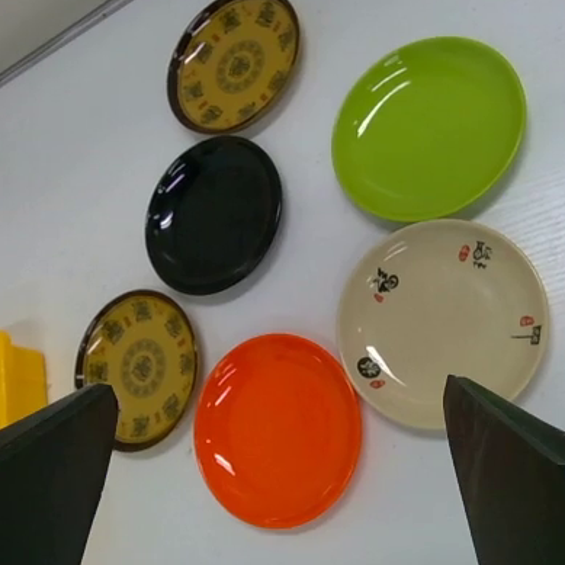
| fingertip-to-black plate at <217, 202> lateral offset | 3 inches to the left |
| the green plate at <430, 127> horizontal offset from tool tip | 4 inches to the right |
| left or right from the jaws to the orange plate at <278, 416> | left |
